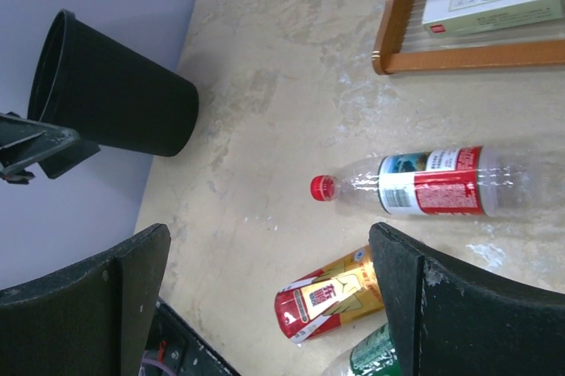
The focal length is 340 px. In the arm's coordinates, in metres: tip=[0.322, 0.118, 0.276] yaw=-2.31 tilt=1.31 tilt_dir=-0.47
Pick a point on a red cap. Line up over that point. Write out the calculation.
Red cap: at (322, 186)
Going straight down, the gripper lands at: (465, 264)
Gap right in the image ≈ -0.127 m
Gap up in the image ≈ 0.099 m
Image right, in the arm's axes = (cos(yaw), sin(yaw)) = (cos(-2.31), sin(-2.31)) = (-0.674, -0.739)
Image up, in the arm's axes = (-sin(yaw), cos(yaw)) = (0.739, -0.674)
Move = gap right * image right + gap up * image up = -0.127 * (-0.674, -0.739) + 0.099 * (0.739, -0.674) = (0.159, 0.027) m
Goal = tip + move = (0.322, 0.118) + (0.159, 0.027) = (0.481, 0.145) m
Distance to move = sqrt(0.159^2 + 0.027^2) = 0.161 m
Lined up already (within 0.02 m)? 0.161 >= 0.02, so no
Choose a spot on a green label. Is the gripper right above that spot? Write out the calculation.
Green label: at (373, 359)
Going straight down, the gripper lands at: (465, 264)
Gap right in the image ≈ -0.073 m
Gap up in the image ≈ -0.084 m
Image right, in the arm's axes = (cos(yaw), sin(yaw)) = (cos(-2.31), sin(-2.31)) = (-0.674, -0.739)
Image up, in the arm's axes = (-sin(yaw), cos(yaw)) = (0.739, -0.674)
Move = gap right * image right + gap up * image up = -0.073 * (-0.674, -0.739) + (-0.084) * (0.739, -0.674) = (-0.013, 0.111) m
Goal = tip + move = (0.322, 0.118) + (-0.013, 0.111) = (0.309, 0.229) m
Distance to move = sqrt((-0.013)^2 + 0.111^2) = 0.112 m
Lined up (within 0.02 m)? 0.112 >= 0.02, so no
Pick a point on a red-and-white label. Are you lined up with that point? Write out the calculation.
Red-and-white label: at (428, 186)
Going straight down, the gripper lands at: (465, 264)
Gap right in the image ≈ 0.000 m
Gap up in the image ≈ 0.066 m
Image right, in the arm's axes = (cos(yaw), sin(yaw)) = (cos(-2.31), sin(-2.31)) = (-0.674, -0.739)
Image up, in the arm's axes = (-sin(yaw), cos(yaw)) = (0.739, -0.674)
Move = gap right * image right + gap up * image up = 0.000 * (-0.674, -0.739) + 0.066 * (0.739, -0.674) = (0.049, -0.044) m
Goal = tip + move = (0.322, 0.118) + (0.049, -0.044) = (0.371, 0.074) m
Distance to move = sqrt(0.049^2 + (-0.044)^2) = 0.066 m
Lined up (within 0.02 m)? 0.066 >= 0.02, so no
